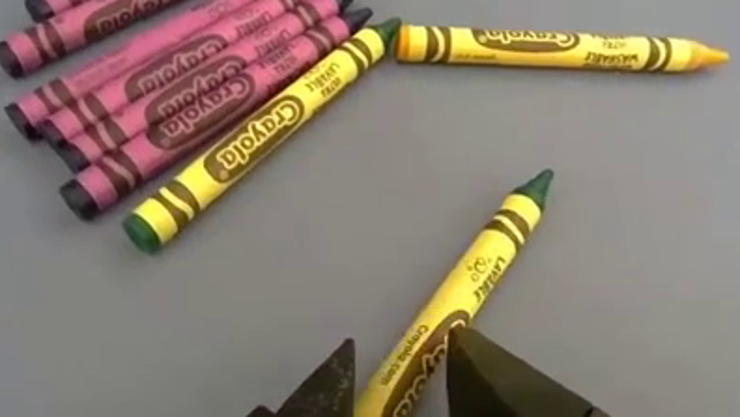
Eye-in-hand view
From where the picture was taken, point 434,225 is about 131 millimetres away.
From the lens, point 378,260 is about 125 millimetres away.
Of point 443,300 and point 98,19, the camera is closer to point 443,300.
Along the camera's viewing axis, point 600,380 is 117 millimetres out.
The z-distance from the camera to point 626,277 is 130 millimetres.
The camera sees point 722,186 at a depth of 146 millimetres.
Point 722,186 and point 378,260 are 84 millimetres apart.
